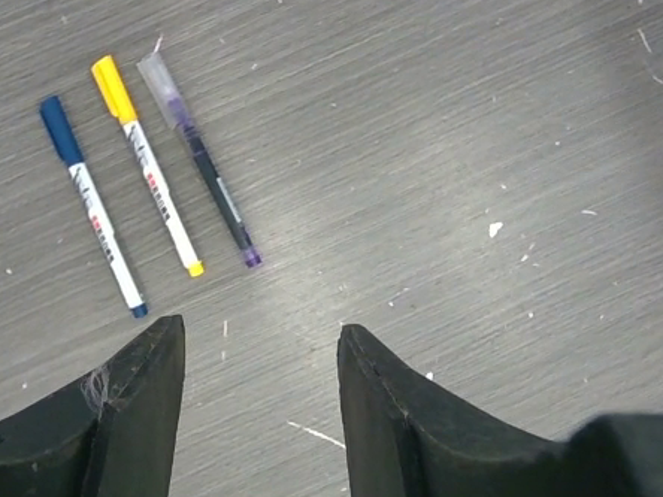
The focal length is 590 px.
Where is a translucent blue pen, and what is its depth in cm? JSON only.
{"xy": [151, 67], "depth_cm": 34.6}
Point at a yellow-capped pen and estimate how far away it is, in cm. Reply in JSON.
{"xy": [105, 72], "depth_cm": 34.0}
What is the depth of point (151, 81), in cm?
34.6
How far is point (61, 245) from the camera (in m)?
0.360
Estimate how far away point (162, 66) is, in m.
0.346
